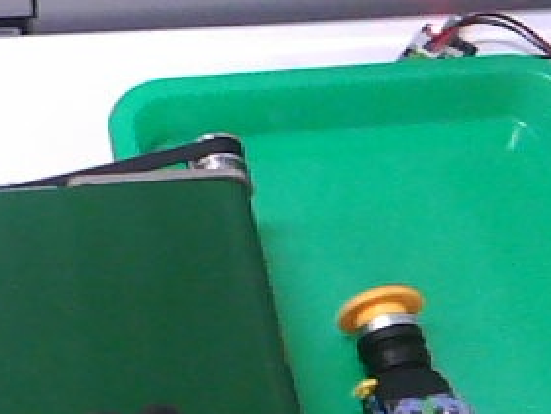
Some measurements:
Less than 60cm from the camera: is that where the surface at (326, 346) is?
Answer:
yep
i need the depth for the surface at (369, 130)
Give it in cm.
Answer:
54.5
Checking: how far is the surface at (302, 157) from my camera right now in cm?
Answer:
52.5
